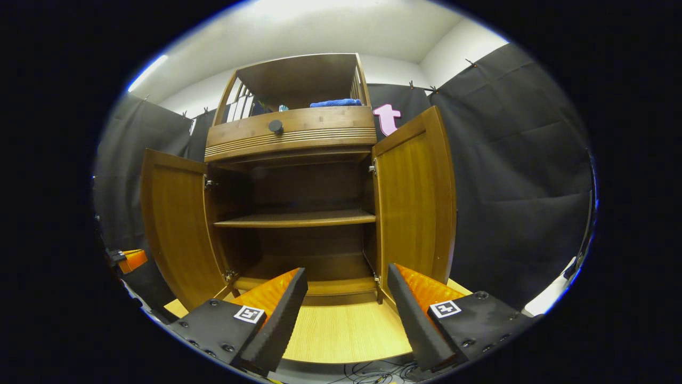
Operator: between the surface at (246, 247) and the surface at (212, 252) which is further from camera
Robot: surface at (246, 247)
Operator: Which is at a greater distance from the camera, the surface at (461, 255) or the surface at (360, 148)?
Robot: surface at (461, 255)
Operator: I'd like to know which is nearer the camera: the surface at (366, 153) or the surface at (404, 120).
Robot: surface at (366, 153)
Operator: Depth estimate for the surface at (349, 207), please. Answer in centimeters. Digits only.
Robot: 84.3
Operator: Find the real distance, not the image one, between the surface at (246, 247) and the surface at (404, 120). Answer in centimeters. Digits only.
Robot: 128.6
